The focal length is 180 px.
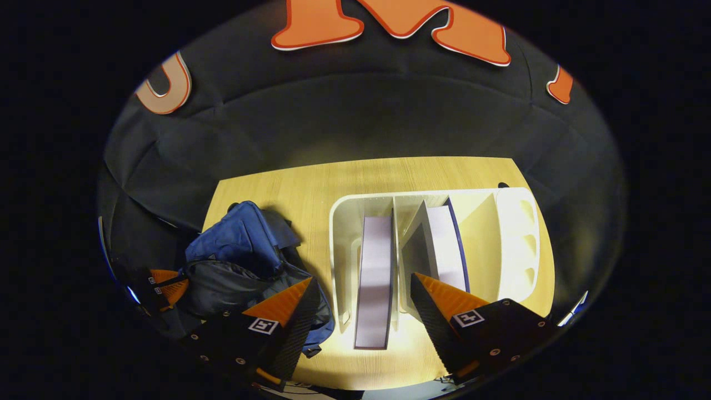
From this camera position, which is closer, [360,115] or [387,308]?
[387,308]

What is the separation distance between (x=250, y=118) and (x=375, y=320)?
1.359 ft

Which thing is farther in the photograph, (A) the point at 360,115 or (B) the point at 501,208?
(A) the point at 360,115

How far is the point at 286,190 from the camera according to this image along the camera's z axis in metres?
0.478

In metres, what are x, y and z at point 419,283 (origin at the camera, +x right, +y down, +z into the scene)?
(0.050, 0.071, 0.123)

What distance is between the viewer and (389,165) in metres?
0.488

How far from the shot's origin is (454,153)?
45.0 centimetres

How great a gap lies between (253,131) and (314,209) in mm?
265

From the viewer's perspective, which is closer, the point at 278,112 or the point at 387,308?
the point at 387,308

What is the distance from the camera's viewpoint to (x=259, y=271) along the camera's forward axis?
0.988ft

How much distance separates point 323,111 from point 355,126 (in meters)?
0.080

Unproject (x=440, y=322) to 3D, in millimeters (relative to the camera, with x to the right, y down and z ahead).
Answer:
(47, 74, 70)

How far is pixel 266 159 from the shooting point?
43.1cm

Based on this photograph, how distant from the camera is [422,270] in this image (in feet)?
0.591

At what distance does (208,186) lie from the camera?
477mm

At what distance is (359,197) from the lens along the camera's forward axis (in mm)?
229

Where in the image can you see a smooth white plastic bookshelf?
(345,250)

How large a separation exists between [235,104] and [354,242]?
15.78 inches
